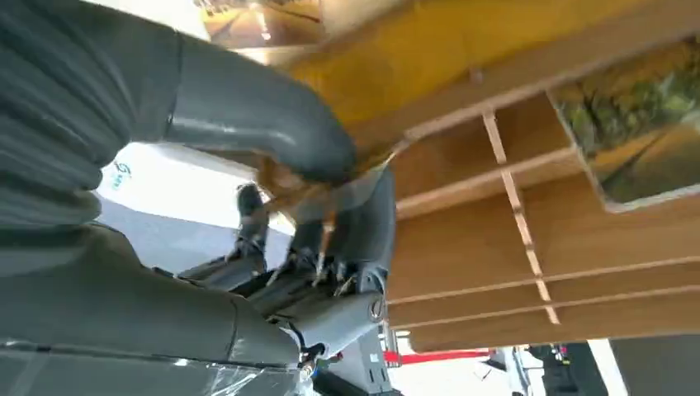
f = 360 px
Prompt: How far back from the lens is the spot at (326, 374) in cm? Reply in plain English.
Response: Around 138 cm.

